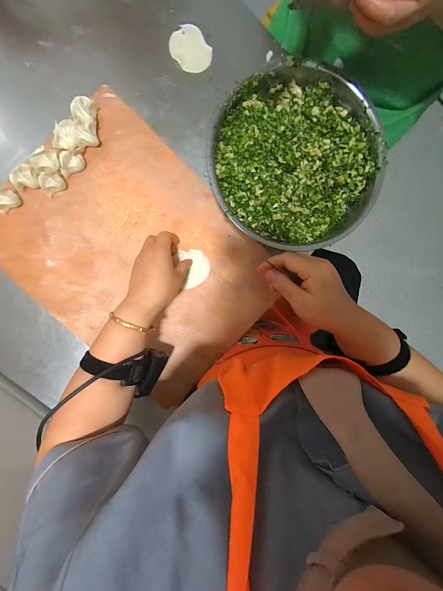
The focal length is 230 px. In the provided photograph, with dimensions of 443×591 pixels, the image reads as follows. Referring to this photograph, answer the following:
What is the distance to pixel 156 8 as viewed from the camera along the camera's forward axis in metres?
0.41

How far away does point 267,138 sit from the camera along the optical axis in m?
0.41

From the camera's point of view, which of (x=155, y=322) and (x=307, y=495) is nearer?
(x=307, y=495)

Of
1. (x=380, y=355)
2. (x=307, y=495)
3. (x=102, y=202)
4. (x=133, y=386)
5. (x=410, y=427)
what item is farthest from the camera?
(x=102, y=202)

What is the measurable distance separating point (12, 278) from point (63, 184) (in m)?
0.19

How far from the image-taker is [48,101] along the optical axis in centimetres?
42.2

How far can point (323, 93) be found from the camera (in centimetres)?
37.8

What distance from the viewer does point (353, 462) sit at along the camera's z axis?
0.17 meters

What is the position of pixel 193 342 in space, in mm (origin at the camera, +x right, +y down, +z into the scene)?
(-53, 90, 447)

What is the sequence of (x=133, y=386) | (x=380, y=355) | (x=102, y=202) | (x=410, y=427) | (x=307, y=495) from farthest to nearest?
(x=102, y=202)
(x=133, y=386)
(x=380, y=355)
(x=410, y=427)
(x=307, y=495)

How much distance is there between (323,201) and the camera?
16.78 inches

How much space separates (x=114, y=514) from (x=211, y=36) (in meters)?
0.67

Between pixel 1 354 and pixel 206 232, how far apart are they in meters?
0.44

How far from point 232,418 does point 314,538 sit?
0.10 m

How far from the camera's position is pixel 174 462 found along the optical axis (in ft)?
0.64

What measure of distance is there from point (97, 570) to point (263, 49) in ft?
2.19

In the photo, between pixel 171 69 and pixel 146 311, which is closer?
pixel 146 311

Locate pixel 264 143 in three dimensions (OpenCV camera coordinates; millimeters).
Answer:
(76, -266, 411)

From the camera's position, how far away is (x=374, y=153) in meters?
0.38

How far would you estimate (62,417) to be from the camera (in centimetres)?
28.8

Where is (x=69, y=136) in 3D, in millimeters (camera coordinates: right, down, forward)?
(-251, -263, 386)

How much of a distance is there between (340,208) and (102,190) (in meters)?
0.42

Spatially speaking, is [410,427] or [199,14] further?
[199,14]
